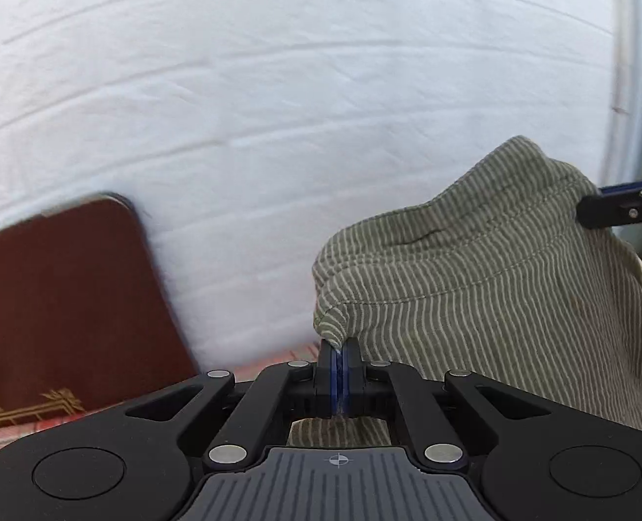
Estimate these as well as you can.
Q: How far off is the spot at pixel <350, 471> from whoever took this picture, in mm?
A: 56 mm
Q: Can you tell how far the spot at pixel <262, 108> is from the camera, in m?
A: 0.30 m
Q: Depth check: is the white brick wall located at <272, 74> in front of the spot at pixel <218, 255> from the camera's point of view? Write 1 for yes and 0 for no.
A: 1
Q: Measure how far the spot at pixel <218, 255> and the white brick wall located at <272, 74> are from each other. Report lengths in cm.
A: 18 cm
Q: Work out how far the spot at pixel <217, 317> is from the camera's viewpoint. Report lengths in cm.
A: 39 cm
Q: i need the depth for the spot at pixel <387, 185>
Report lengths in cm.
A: 39 cm
